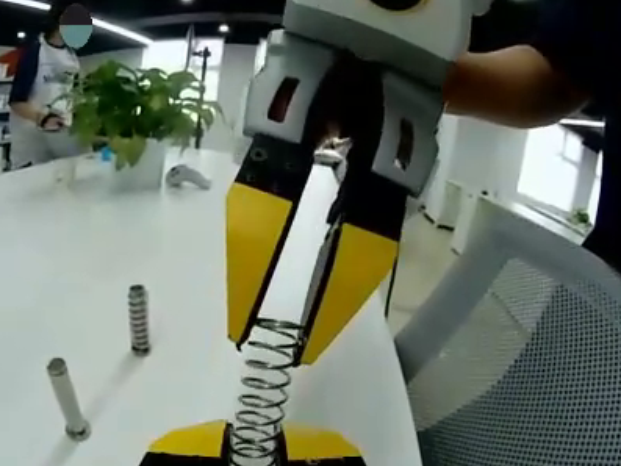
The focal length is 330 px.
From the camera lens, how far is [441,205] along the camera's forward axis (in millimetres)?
4520

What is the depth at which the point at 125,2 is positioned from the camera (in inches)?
130.91

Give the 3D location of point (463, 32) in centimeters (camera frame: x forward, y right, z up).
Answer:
(10.5, 6.4, 8.2)

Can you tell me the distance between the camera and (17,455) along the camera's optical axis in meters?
0.097

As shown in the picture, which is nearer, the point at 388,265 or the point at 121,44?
the point at 388,265

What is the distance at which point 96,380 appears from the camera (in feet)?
0.582

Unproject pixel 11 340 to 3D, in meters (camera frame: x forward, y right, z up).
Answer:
(0.179, -0.245, -0.083)

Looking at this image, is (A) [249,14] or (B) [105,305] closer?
(B) [105,305]

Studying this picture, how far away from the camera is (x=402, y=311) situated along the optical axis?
214.3cm

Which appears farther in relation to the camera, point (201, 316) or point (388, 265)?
point (201, 316)

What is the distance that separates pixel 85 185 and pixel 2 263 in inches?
19.61

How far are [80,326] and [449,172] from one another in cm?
505.0

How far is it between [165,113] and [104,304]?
1.807 ft

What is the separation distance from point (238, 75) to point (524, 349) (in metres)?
5.073

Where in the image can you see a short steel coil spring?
[263,388]

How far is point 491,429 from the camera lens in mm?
186

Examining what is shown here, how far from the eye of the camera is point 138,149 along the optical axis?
26.01 inches

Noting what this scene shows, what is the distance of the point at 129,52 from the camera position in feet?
13.641
